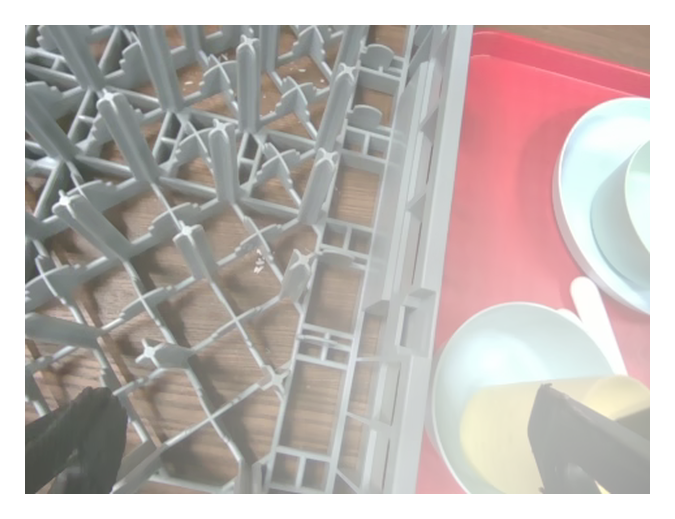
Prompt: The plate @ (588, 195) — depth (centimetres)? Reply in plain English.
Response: From where the picture was taken, the plate @ (588, 195) is about 33.3 cm away.

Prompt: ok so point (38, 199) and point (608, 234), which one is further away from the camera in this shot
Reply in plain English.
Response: Seen from the camera, of point (38, 199) and point (608, 234) the further one is point (608, 234).

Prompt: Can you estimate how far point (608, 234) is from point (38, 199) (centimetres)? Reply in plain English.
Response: Measured in 3D, the distance from point (38, 199) to point (608, 234) is 38.5 cm.

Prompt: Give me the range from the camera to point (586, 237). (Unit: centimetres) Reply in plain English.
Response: Point (586, 237) sits 32.1 cm from the camera.

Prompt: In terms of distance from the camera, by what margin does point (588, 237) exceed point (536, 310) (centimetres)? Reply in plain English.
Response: Relative to the camera, point (588, 237) is deeper than point (536, 310) by 6.6 cm.

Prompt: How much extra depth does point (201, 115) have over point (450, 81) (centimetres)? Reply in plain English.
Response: In this image, point (201, 115) is behind point (450, 81) by roughly 6.1 cm.

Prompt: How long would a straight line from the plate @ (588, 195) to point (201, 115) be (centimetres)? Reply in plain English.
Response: The segment joining the plate @ (588, 195) and point (201, 115) has a length of 29.5 cm.

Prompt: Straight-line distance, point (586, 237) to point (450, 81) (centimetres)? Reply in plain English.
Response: Going straight from point (586, 237) to point (450, 81) covers 18.2 cm.

